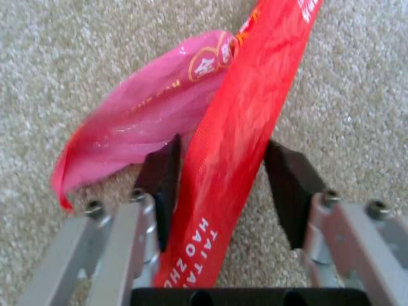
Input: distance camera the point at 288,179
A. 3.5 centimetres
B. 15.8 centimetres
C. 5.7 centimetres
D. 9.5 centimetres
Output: D
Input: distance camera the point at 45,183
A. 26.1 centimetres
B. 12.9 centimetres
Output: B
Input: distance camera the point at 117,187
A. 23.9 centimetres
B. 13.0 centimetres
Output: B
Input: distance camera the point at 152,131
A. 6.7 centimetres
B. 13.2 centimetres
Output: B
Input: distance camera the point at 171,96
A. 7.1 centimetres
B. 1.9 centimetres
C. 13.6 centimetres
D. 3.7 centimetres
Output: C
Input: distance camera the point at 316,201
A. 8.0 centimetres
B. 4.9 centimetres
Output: A
